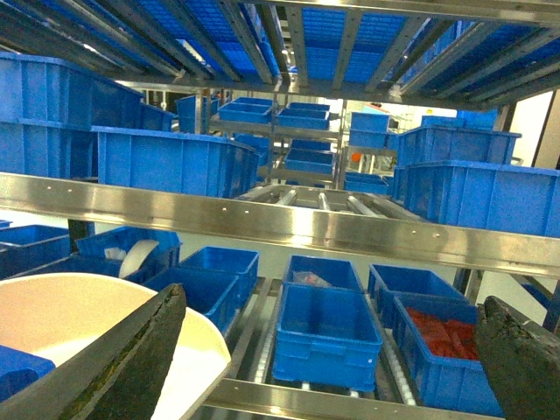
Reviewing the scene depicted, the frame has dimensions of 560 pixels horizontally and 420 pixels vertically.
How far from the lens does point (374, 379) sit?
107.2 cm

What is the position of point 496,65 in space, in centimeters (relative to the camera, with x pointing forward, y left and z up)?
(108.8, -65.5, 47.2)

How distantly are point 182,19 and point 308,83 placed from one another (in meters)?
0.766

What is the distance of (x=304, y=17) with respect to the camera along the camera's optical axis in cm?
95.7

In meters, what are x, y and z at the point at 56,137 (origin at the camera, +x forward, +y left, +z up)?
(0.926, 0.612, 0.209)

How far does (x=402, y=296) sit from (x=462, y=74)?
0.903 meters

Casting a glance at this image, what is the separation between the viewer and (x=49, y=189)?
2.941 feet

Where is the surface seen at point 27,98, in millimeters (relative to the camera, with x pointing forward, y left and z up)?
(915, 680, 309)

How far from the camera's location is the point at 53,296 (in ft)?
0.898

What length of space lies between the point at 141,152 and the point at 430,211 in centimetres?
78.2

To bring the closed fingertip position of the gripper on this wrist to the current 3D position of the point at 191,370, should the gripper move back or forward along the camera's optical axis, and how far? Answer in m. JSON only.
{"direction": "forward", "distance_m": 0.164}

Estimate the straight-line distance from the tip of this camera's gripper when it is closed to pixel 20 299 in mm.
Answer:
266

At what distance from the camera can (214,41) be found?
1216 millimetres

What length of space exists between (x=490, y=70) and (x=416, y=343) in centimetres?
92.3

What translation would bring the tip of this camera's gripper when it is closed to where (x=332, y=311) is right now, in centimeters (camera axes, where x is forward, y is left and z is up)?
(137.6, -18.6, -37.8)

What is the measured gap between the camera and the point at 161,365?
3.49 inches

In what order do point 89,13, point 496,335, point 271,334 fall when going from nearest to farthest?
point 496,335 → point 89,13 → point 271,334

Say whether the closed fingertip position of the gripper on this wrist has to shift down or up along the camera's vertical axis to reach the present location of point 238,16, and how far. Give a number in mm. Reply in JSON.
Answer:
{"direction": "up", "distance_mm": 563}

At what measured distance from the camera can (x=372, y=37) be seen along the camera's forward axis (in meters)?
1.053

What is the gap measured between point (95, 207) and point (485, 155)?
1261 mm

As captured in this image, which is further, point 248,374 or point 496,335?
point 248,374

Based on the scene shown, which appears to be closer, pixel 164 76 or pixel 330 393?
pixel 330 393

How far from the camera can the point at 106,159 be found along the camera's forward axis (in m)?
0.905

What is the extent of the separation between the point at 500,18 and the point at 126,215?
951mm

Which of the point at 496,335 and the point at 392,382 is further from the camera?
the point at 392,382

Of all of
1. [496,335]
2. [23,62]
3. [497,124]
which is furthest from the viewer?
[497,124]

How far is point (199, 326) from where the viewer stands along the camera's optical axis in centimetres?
28.1
